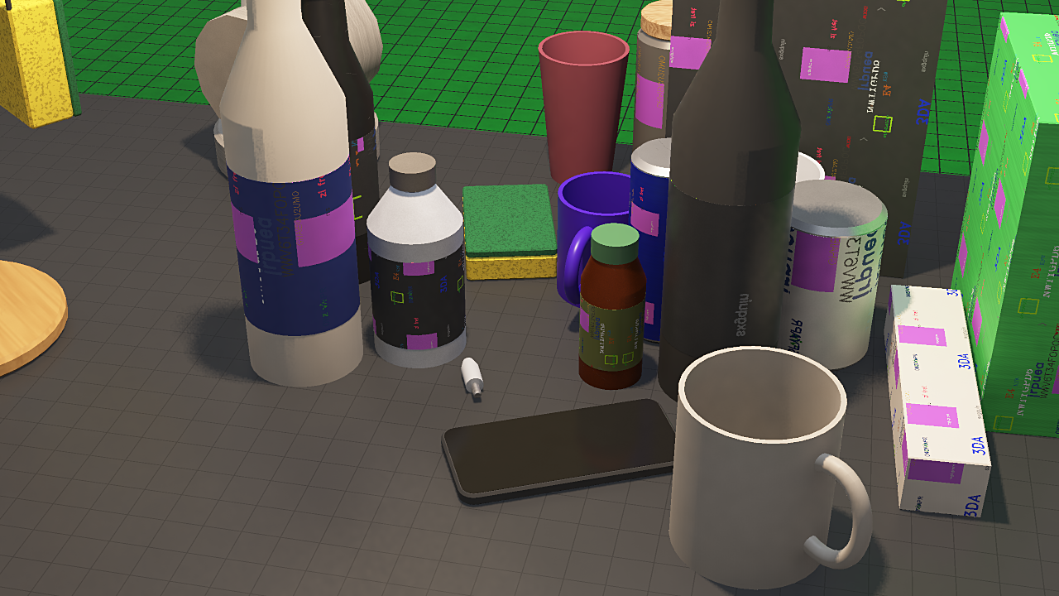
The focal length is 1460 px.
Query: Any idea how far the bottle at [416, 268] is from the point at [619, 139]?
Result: Around 80.5 in.
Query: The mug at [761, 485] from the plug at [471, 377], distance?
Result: Around 9.8 in.
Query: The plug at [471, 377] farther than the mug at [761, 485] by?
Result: Around 7.4 in.
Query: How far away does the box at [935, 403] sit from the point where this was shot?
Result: Around 34.3 in.
